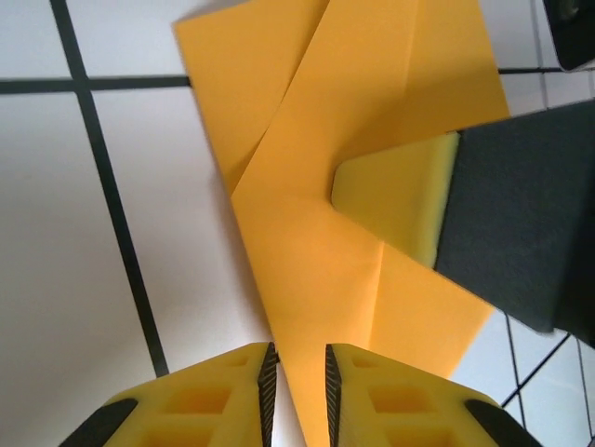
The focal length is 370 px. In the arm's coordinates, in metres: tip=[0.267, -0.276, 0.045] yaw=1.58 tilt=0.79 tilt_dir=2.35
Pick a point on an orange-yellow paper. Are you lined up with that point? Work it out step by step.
Orange-yellow paper: pixel (307, 86)
Where the gripper would land if lowered vertically: (234, 331)
Offset right in the image ≈ 0.020 m
Offset up in the image ≈ 0.085 m
Image right, in the arm's axes = (cos(yaw), sin(yaw)) = (cos(1.58), sin(1.58)) = (-0.009, 1.000)
Image up, in the arm's axes = (-sin(yaw), cos(yaw)) = (-1.000, -0.009)
Move = offset right × image right + offset up × image up = 0.020 × (-0.009, 1.000) + 0.085 × (-1.000, -0.009) = (-0.085, 0.019) m
Target = tip + move = (0.267, -0.276) + (-0.085, 0.019) = (0.182, -0.257) m
Distance to move = √((-0.085)² + 0.019²) = 0.087 m
Lined up (within 0.02 m)? 0.087 ≥ 0.02, so no
